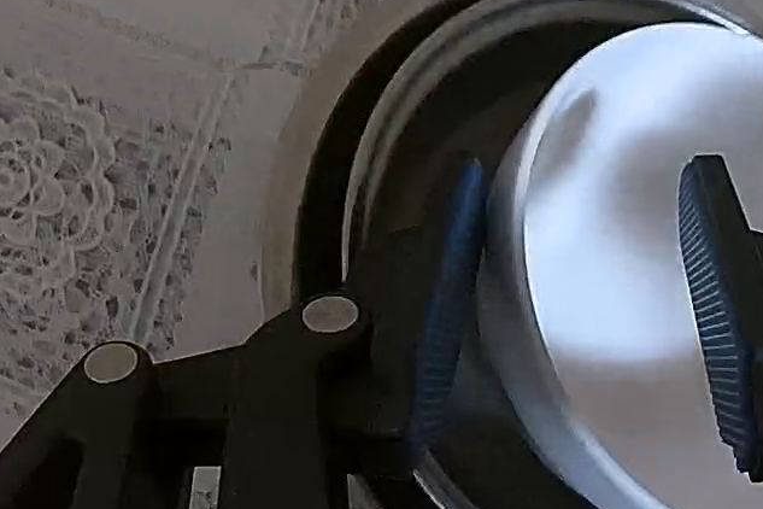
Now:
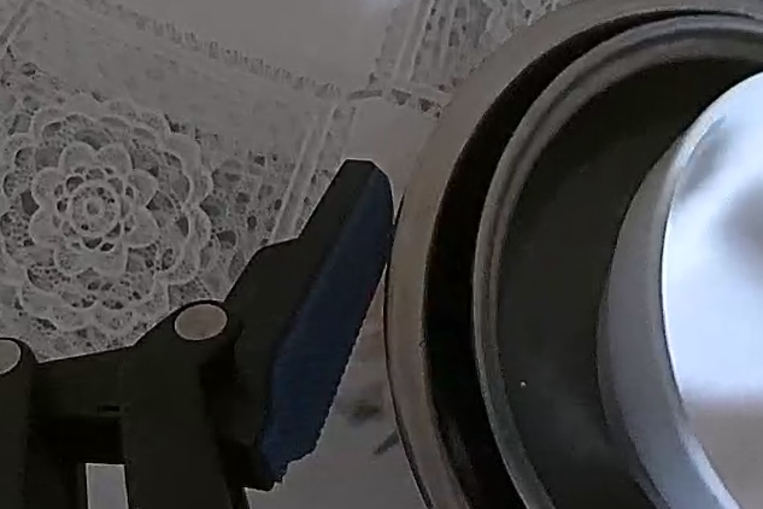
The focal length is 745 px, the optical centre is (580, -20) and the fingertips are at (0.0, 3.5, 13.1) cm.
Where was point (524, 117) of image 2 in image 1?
[392, 80]
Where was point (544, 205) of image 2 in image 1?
[418, 164]
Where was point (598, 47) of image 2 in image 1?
[468, 10]
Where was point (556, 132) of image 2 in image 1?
[427, 93]
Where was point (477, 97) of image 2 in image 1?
[348, 55]
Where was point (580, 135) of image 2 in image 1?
[453, 97]
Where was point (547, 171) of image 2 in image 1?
[420, 132]
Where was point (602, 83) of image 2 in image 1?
[473, 46]
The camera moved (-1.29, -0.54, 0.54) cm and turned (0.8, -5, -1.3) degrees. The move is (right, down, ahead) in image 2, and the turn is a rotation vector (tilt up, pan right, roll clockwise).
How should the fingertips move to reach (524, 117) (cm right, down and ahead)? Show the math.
In image 1: (392, 80)
Lens distortion: small
With the camera's turn undone = (392, 80) rotated by (-0.8, 5, 1.3) degrees = (457, 85)
Shift in x = 457 - 524 = -67 px
Pixels from centre = 457 - 580 = -123 px
Depth = (focal length * move right - pixels from centre * move ahead) / shift = (745 * (-1.29) - (-123) * 0.54) / (-67) = (-961.05 - (-66.42)) / (-67) = -894.63 / (-67) = 13.4 cm
Right of the camera = (x - centre x) * depth / focal length = (524 - 580) * 13.4 / 745 = -1.0 cm
Down from the camera = (y - centre y) * depth / focal length = (117 - (-20)) * 13.4 / 745 = 2.5 cm
Offset = (right, down, depth) - fingertips = (-1.0, 2.5, 13.4) - (0.0, 3.5, 13.1) = (-1.0, -1.0, 0.3) cm
Between the fingers? maybe
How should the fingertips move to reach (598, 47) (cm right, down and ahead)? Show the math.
In image 1: (468, 10)
Lens distortion: small
With the camera's turn undone = (468, 10) rotated by (-0.8, 5, 1.3) degrees = (533, 18)
Shift in x = 533 - 598 = -65 px
Pixels from centre = 533 - 580 = -47 px
Depth = (focal length * move right - pixels from centre * move ahead) / shift = (745 * (-1.29) - (-47) * 0.54) / (-65) = (-961.05 - (-25.38)) / (-65) = -935.67 / (-65) = 14.4 cm
Right of the camera = (x - centre x) * depth / focal length = (598 - 580) * 14.4 / 745 = 0.3 cm
Down from the camera = (y - centre y) * depth / focal length = (47 - (-20)) * 14.4 / 745 = 1.3 cm
Offset = (right, down, depth) - fingertips = (0.3, 1.3, 14.4) - (0.0, 3.5, 13.1) = (0.3, -2.2, 1.3) cm
Between the fingers? no
